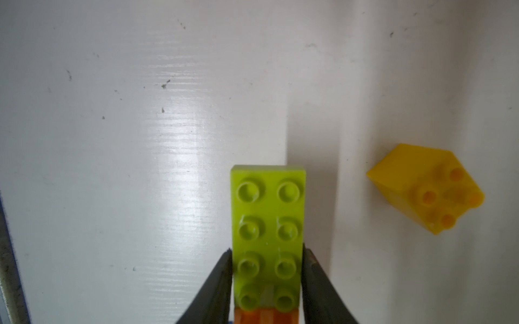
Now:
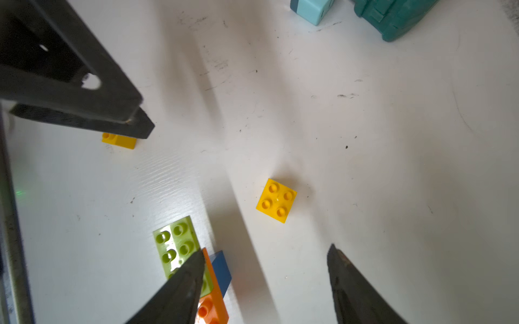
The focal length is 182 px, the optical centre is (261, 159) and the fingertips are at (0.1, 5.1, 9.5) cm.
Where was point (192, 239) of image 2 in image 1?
[301, 220]
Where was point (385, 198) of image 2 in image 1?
out of view
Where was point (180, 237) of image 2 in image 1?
[288, 208]
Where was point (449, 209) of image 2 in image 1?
out of view
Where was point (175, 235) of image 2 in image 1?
[280, 201]
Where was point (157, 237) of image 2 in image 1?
[241, 187]
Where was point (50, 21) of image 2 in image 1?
out of view
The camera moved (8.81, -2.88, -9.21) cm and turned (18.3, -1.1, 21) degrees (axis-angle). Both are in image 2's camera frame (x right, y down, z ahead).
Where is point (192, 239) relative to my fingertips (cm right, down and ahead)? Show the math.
Match in image 1: (301, 220)
Lens distortion: small
Without the rotation = (301, 220) rotated by (-18.3, 1.1, -21) degrees = (346, 270)
Shift in x = 346 − 192 = 154 px
Pixels from centre = 346 − 261 = 85 px
Depth = (focal length × move right − pixels from centre × move ahead) / shift = (182 × 8.81 − 85 × (-9.21)) / 154 = (1603.42 − (-782.85)) / 154 = 2386.27 / 154 = 15.5 cm
Right of the camera ≈ -5.9 cm
Down from the camera ≈ 6.3 cm
From the fingertips = (right, down, depth) − fingertips = (-5.9, 6.3, 15.5) − (0.1, 5.1, 9.5) = (-6.0, 1.2, 6.0) cm
Between the fingers? no
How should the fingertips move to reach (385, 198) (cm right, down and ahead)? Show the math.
Match in image 1: out of view, so can't triangulate
Depth by eye ≈ 22.1 cm
Right of the camera ≈ 15.0 cm
Down from the camera ≈ 4.4 cm
From the fingertips = (right, down, depth) − fingertips = (15.0, 4.4, 22.1) − (0.1, 5.1, 9.5) = (14.9, -0.7, 12.6) cm
Between the fingers? no
